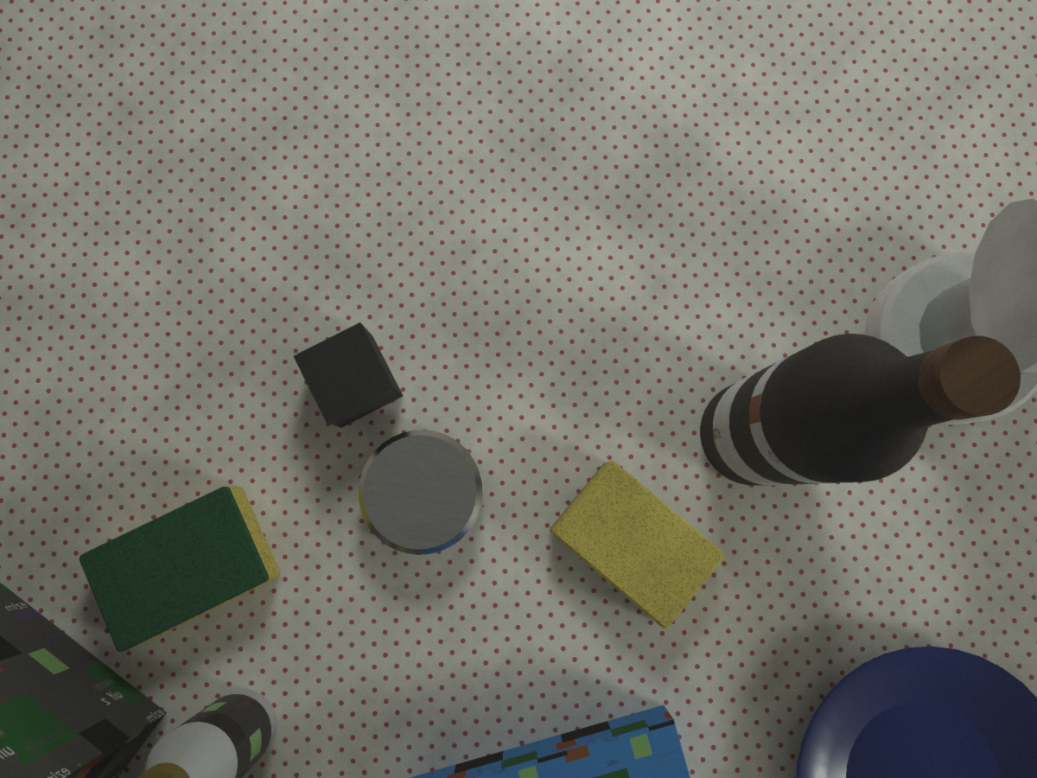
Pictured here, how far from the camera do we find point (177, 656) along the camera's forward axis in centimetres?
58.8

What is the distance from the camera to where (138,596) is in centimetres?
55.9

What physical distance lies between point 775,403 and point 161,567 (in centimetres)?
41.0

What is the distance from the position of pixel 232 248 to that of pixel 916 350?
49.8cm

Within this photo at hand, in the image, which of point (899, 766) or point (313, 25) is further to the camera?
point (313, 25)

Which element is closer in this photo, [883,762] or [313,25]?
[883,762]

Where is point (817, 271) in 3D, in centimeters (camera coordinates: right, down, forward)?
(22.4, -8.8, 62.4)

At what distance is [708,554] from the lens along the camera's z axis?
564 mm

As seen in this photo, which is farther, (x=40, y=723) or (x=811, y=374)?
(x=40, y=723)

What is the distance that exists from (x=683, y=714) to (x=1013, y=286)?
1.140 ft

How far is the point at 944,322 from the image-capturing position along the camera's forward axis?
0.550 meters

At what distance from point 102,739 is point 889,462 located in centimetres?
47.5

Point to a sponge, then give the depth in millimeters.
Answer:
[637,543], 565 millimeters

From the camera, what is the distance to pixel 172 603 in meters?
0.558

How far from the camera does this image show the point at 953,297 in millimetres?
547

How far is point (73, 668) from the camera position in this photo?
0.554m

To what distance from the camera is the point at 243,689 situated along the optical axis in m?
0.584

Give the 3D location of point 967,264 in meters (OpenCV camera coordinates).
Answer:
(0.317, -0.087, 0.590)
